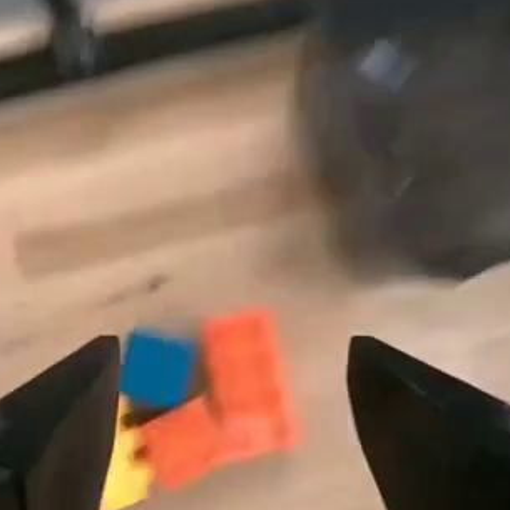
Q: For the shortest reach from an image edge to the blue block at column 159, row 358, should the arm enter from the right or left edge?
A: left
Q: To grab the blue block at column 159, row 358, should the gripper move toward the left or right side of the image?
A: left
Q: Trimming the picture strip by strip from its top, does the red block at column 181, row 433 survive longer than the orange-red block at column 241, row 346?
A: yes
